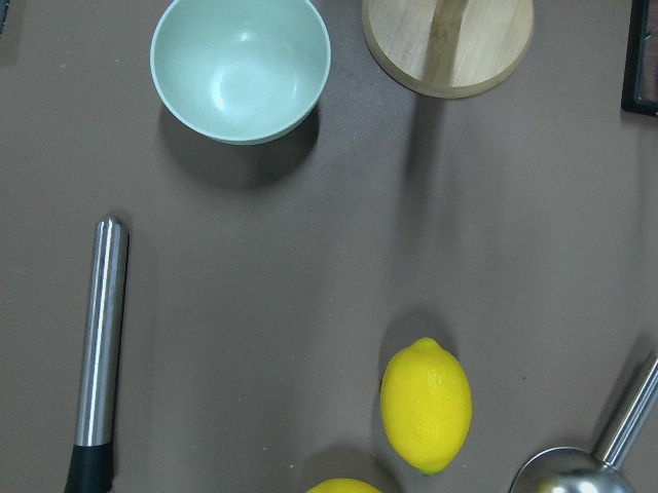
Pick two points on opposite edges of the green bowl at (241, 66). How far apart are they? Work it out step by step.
True size ≈ 13.0 cm
Opposite edges: (151, 71), (328, 71)
Apparent size = 328 - 151 = 177 px
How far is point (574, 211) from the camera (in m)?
0.397
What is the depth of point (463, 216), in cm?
39.5
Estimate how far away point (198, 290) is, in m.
0.384
